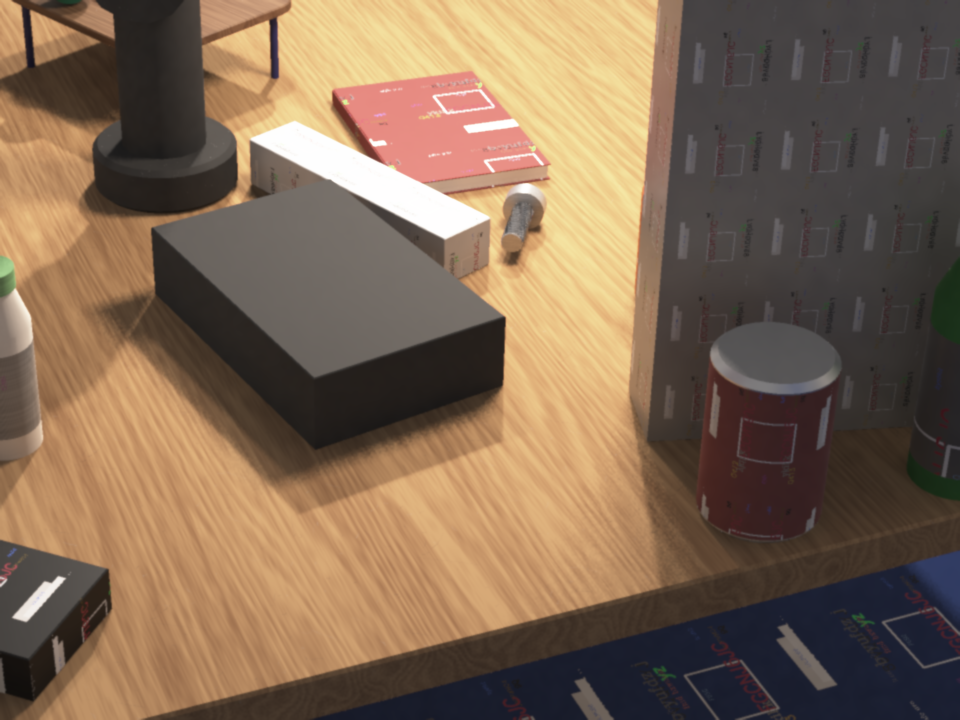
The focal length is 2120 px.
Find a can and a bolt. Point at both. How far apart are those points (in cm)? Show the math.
Can: pixel (767, 431), depth ≈ 118.5 cm
Bolt: pixel (521, 214), depth ≈ 151.5 cm
Gap across the image ≈ 19.4 cm
Depth gap = 151.5 - 118.5 = 33.0 cm
Straight-line distance = sqrt(gap across the image^2 + depth gap^2) = sqrt(19.4^2 + 33.0^2) = 38.3 cm
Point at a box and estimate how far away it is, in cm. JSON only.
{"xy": [376, 190], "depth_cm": 150.6}
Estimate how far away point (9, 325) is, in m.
1.238
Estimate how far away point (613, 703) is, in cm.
206.0
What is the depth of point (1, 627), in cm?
110.4
